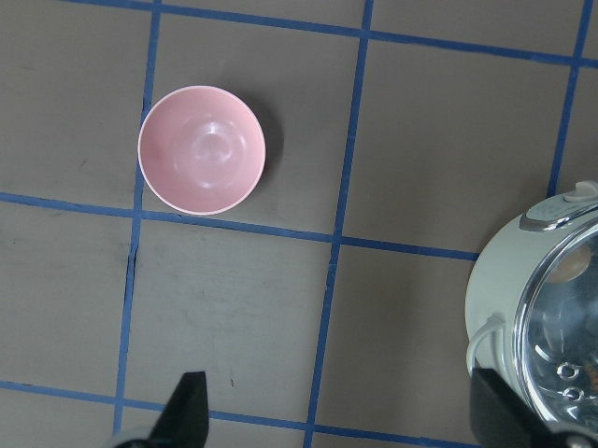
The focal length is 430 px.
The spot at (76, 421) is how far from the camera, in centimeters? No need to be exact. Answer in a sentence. The camera is separated from the spot at (76, 421) by 55 centimeters.
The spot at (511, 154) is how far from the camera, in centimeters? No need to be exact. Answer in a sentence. The camera is separated from the spot at (511, 154) by 50 centimeters.
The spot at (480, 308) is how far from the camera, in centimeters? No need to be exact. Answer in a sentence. The camera is separated from the spot at (480, 308) by 45 centimeters.
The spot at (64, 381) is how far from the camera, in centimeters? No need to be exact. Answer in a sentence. The camera is separated from the spot at (64, 381) by 54 centimeters.
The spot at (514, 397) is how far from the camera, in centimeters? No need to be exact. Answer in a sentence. The camera is separated from the spot at (514, 397) by 12 centimeters.
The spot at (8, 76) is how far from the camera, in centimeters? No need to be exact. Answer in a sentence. The camera is separated from the spot at (8, 76) by 51 centimeters.
